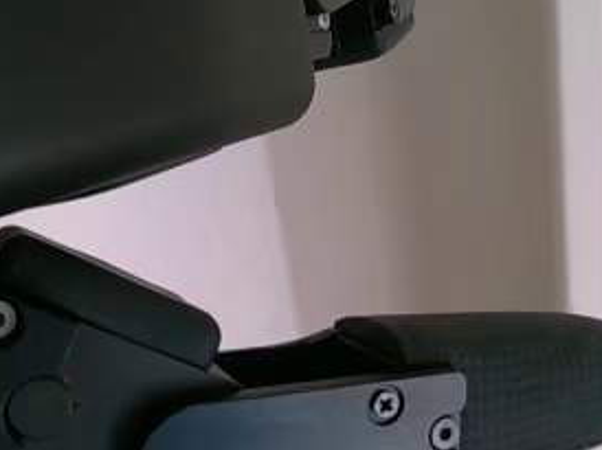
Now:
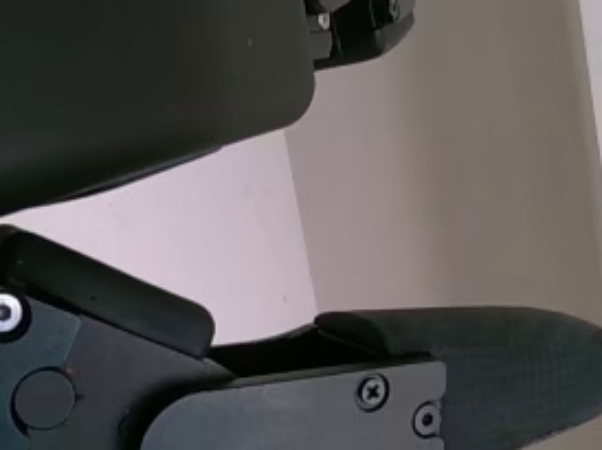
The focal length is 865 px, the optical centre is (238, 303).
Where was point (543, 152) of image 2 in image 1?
out of view
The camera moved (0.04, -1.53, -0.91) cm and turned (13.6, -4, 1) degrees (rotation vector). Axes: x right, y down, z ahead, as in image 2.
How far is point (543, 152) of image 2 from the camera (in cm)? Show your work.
In image 1: out of view, so can't triangulate
Depth by eye: about 52.6 cm
